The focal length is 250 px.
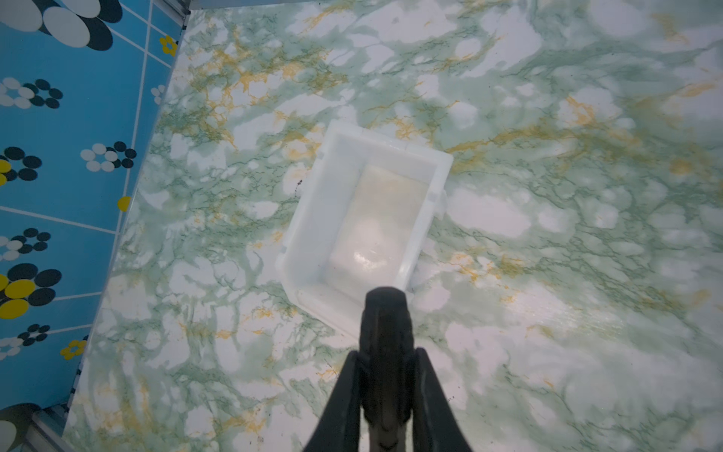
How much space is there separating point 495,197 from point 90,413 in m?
0.662

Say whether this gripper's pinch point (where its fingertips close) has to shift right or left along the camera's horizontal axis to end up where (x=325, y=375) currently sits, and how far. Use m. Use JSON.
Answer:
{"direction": "left", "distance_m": 0.056}

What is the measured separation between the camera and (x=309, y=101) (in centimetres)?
35.0

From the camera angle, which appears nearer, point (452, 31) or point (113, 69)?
point (452, 31)

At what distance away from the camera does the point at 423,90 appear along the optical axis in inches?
11.88

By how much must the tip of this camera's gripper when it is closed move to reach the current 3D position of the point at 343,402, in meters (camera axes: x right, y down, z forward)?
(-0.007, -0.005, -0.028)

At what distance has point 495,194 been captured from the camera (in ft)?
0.861

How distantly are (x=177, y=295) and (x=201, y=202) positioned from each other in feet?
0.440

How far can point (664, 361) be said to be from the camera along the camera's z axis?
0.206 metres

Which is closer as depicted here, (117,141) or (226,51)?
(226,51)

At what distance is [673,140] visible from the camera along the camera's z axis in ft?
0.739

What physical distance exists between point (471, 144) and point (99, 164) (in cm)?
61.2

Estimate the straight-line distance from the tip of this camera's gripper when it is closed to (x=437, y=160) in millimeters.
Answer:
156

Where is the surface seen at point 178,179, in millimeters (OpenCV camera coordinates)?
(-322, -62, 412)

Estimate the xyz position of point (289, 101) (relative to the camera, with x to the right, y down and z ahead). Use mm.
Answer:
(-122, -158, 361)

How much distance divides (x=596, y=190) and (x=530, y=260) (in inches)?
3.33

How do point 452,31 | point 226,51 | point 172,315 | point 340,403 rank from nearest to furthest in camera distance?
point 340,403 < point 452,31 < point 172,315 < point 226,51

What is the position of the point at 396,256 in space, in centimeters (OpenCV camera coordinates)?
(2.4, 3.8, 28.3)

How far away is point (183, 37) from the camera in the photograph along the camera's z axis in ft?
1.524

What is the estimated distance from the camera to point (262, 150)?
365mm

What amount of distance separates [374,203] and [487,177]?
126mm

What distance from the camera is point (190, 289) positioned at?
370 millimetres

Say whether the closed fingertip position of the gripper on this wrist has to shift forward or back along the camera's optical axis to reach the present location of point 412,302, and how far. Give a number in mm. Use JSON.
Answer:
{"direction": "forward", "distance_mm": 177}

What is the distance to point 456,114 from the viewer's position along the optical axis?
28.6 cm

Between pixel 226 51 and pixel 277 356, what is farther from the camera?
pixel 226 51

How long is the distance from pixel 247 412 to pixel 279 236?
20.7 centimetres

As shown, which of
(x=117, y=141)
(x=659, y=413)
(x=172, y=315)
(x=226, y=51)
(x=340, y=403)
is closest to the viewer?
(x=340, y=403)
